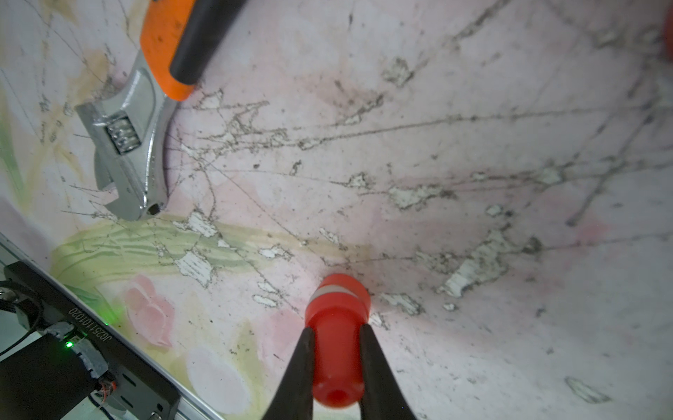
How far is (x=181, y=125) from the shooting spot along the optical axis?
0.110 metres

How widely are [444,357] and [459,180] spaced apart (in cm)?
7.5

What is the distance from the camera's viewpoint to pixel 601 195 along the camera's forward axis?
6.8cm

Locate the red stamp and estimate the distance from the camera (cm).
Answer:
(337,363), 7.2 cm

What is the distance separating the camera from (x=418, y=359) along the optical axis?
0.357 ft

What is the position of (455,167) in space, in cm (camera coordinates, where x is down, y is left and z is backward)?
(-1.2, -4.1, -7.8)

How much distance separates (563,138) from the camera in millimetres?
67

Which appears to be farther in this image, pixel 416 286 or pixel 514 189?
pixel 416 286

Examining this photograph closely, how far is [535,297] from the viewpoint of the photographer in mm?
83

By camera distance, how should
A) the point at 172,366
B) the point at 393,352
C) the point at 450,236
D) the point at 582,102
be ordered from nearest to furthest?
the point at 582,102 → the point at 450,236 → the point at 393,352 → the point at 172,366

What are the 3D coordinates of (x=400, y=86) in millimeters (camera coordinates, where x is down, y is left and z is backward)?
(-36, -22, -76)

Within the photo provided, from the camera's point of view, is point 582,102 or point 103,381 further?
point 103,381

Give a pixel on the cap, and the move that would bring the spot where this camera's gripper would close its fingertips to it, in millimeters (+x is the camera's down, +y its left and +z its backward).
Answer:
[342,288], offset (-18, -3, -3)

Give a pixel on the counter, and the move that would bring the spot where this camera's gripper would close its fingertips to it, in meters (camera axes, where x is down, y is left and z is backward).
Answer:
(473, 145), offset (-0.068, -0.044, 0.021)

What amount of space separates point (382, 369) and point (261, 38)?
108 mm

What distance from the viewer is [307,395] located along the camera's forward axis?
6.2cm

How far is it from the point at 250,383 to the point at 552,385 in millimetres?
167

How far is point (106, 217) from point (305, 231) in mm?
144

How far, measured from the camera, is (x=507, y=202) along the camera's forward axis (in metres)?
0.077

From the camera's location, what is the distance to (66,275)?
0.664ft
